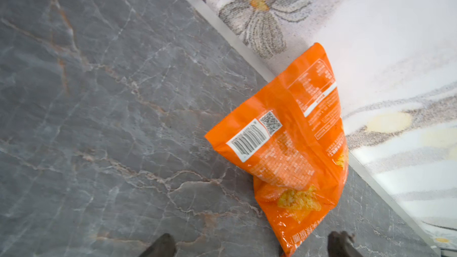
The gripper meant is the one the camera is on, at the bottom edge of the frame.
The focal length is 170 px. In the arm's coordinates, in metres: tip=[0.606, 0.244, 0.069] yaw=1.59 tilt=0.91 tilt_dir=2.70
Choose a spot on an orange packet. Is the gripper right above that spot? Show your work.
Orange packet: pixel (281, 137)
Where the gripper would land: (219, 234)
Gap right in the image ≈ 0.030 m
Gap up in the image ≈ 0.067 m
Image right, in the arm's axes = (cos(yaw), sin(yaw)) = (cos(1.59), sin(1.59)) = (-0.019, 1.000)
Image up, in the arm's axes = (-sin(yaw), cos(yaw)) = (-1.000, -0.019)
Move = gap right * image right + gap up * image up = 0.030 * (-0.019, 1.000) + 0.067 * (-1.000, -0.019) = (-0.068, 0.029) m
New position = tip + move = (0.606, 0.244) + (-0.068, 0.029) = (0.538, 0.273) m
Length of the move = sqrt((-0.068)^2 + 0.029^2) = 0.074 m
Lined up (within 0.02 m)? 0.074 >= 0.02, so no
